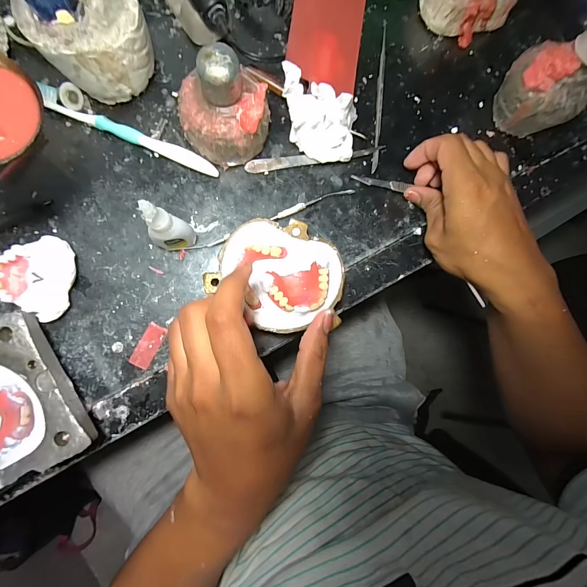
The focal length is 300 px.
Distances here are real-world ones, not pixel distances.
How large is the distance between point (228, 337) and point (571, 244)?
148.7 centimetres

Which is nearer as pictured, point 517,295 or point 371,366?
point 517,295

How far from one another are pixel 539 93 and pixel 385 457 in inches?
15.16

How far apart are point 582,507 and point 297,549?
25.4cm

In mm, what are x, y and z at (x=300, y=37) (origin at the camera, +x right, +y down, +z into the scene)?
(6, -241, 287)

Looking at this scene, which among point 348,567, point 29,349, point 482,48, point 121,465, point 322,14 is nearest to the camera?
point 29,349

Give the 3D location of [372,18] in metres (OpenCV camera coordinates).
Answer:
(0.083, -0.288, 0.318)

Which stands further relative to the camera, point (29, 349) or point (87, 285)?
point (87, 285)

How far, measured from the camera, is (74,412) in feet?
0.755

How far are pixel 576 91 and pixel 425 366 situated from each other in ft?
3.041

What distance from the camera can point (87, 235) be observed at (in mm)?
275

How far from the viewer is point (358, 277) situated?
0.302m

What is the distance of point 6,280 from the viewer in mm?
246

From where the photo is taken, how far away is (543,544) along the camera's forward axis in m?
0.216

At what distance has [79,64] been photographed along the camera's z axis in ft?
0.758

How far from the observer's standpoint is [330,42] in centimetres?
30.0

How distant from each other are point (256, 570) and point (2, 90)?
418mm

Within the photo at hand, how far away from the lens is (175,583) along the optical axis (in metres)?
0.220

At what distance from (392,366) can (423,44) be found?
414 millimetres

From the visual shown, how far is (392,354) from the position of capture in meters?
0.496

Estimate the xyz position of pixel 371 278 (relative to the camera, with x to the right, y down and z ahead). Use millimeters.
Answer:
(78, -15, 304)

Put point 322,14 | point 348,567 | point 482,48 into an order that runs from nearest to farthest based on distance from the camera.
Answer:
1. point 348,567
2. point 322,14
3. point 482,48
